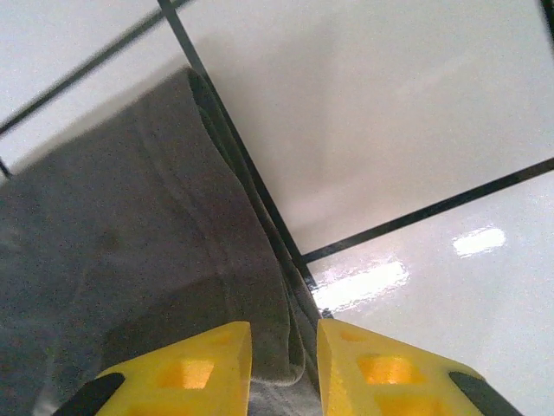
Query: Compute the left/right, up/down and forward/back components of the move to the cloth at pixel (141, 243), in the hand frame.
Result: Left: 2.2 inches, up: 0.0 inches, forward: 1.9 inches
